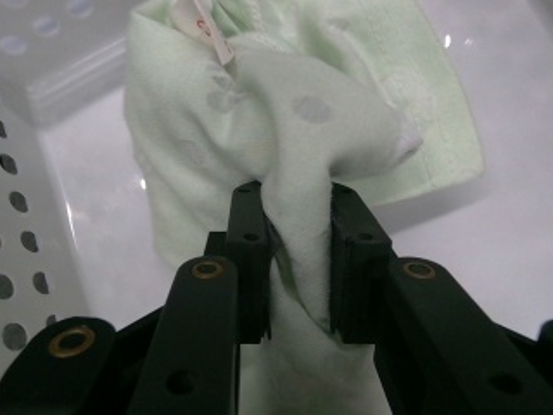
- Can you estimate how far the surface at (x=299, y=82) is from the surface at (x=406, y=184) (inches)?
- 1.6 in
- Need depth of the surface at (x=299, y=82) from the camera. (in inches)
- 3.8 in
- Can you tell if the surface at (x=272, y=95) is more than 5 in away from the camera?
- no
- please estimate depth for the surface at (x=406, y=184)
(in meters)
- 0.104 m
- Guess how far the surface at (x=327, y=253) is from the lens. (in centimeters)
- 8.8 cm
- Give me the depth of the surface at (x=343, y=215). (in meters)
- 0.088 m
